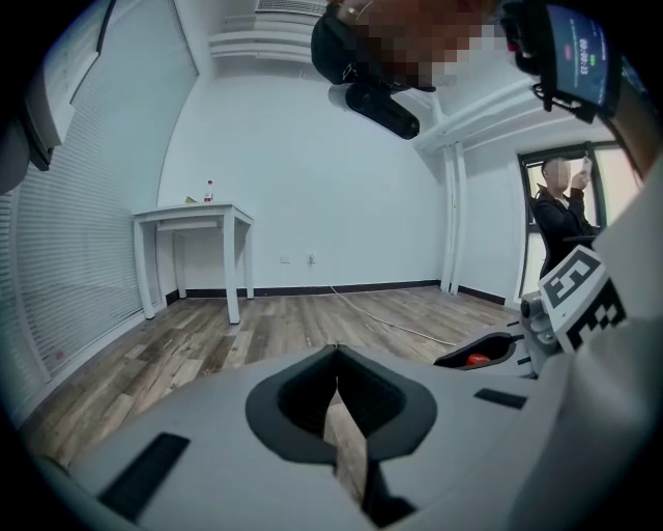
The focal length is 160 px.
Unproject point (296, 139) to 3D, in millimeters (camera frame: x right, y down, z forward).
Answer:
(-388, -1307, 1304)

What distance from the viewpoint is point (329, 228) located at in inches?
61.20

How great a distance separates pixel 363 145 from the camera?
1517mm

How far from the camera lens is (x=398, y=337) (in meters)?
0.842

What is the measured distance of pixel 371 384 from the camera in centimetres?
7.0

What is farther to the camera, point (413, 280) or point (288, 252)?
point (413, 280)

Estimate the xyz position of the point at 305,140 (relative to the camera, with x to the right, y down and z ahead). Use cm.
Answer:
(-30.7, -130.7, 132.8)

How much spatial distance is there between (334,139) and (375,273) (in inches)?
62.10

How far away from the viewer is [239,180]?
121.8cm

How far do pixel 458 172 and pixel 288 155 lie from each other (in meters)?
2.078

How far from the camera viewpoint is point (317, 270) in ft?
5.184

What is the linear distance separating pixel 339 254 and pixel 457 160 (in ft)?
6.497

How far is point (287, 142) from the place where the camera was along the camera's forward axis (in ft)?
4.207

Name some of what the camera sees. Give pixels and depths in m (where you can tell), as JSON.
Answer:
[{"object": "loose cable", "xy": [394, 325]}, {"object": "small white worktop", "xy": [197, 216], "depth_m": 0.735}]

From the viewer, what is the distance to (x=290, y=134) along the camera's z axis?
1274mm

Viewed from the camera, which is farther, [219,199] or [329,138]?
[329,138]

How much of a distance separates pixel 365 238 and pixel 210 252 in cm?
158.1

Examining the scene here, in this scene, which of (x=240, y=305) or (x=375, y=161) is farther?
(x=375, y=161)
